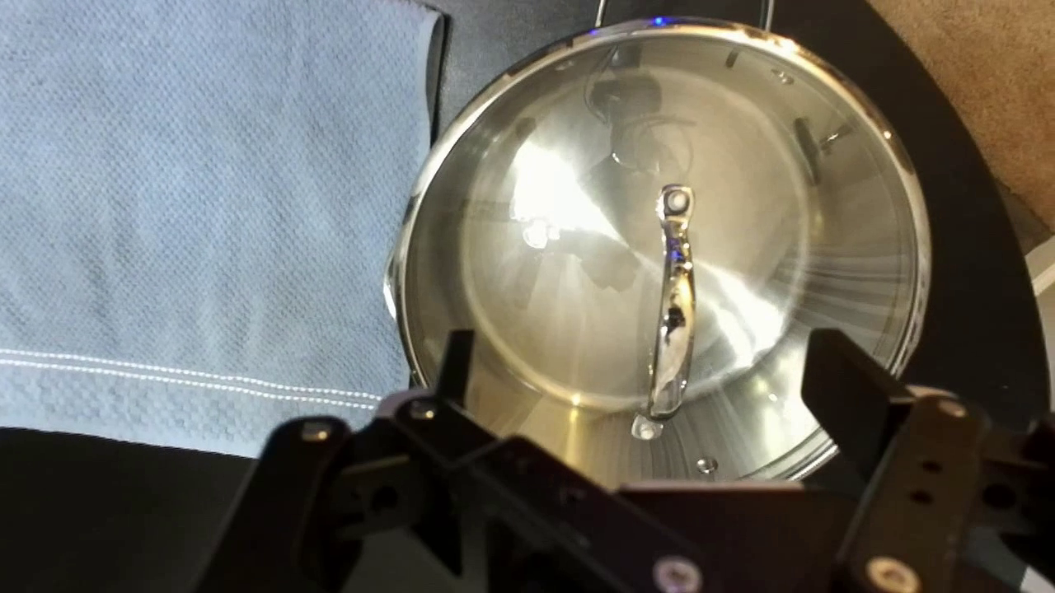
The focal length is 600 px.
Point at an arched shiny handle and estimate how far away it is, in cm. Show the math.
Location: (676, 330)
Edges: (668, 417), (680, 185)
Size in pixels = √((680 − 668)² + (417 − 185)²) = 232 px
Actual size ≈ 9.6 cm
Depth = focal length × actual size / size in pixels = 600 × 9.6 / 232 = 24.8 cm
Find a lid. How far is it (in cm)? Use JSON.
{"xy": [668, 217], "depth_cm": 24.9}
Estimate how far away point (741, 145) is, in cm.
36.6
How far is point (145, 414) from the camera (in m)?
0.452
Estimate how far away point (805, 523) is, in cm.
8.9
